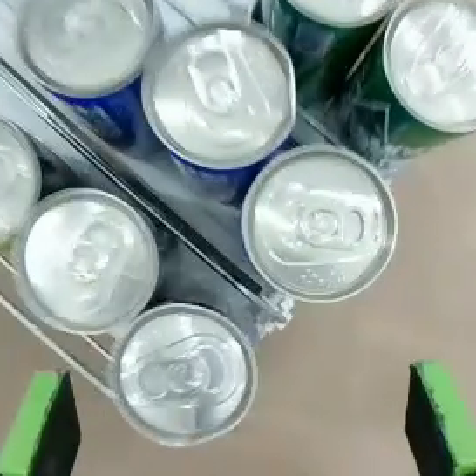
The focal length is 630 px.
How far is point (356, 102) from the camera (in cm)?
25.3
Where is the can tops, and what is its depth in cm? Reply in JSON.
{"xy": [218, 93], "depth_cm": 20.9}
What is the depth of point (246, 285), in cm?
33.4
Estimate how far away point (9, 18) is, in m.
0.35
